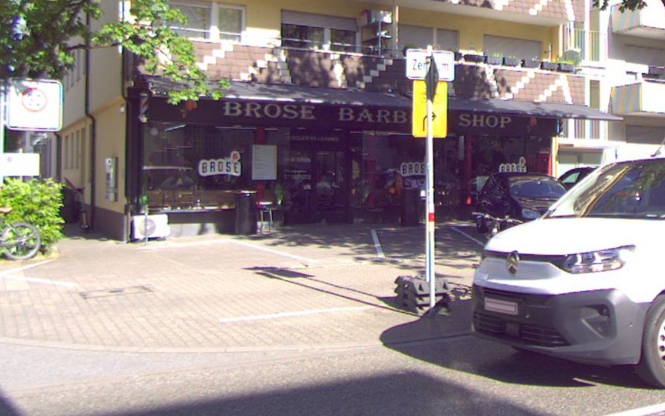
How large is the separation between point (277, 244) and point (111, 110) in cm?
657

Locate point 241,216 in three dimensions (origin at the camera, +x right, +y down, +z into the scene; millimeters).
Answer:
(-2139, 173, 18355)

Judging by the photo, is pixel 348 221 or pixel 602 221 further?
pixel 348 221

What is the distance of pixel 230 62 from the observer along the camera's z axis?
57.6 feet

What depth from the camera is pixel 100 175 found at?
69.7 ft

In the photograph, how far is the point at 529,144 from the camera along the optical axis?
2395 cm

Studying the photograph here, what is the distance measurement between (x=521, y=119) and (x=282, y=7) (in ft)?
26.3

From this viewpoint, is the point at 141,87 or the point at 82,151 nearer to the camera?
the point at 141,87

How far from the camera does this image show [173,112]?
18.2m

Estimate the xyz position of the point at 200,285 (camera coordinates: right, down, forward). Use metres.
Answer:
(-1.74, 0.98, 10.42)

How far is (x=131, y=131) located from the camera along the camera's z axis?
18283 mm

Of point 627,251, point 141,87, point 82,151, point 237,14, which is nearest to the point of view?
point 627,251

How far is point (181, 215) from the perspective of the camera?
18862mm

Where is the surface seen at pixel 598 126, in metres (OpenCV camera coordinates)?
(9.09, -2.63, 24.36)

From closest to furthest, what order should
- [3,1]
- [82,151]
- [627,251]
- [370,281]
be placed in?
[627,251], [370,281], [3,1], [82,151]

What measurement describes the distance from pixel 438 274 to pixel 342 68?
29.0ft

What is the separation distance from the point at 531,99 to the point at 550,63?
148cm

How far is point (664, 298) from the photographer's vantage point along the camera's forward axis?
5125 mm

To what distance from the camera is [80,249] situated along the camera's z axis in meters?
16.3

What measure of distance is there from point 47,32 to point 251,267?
22.1 ft

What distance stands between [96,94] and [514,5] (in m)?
11.9

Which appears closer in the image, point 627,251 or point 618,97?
point 627,251

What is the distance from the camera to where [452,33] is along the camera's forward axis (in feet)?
71.5
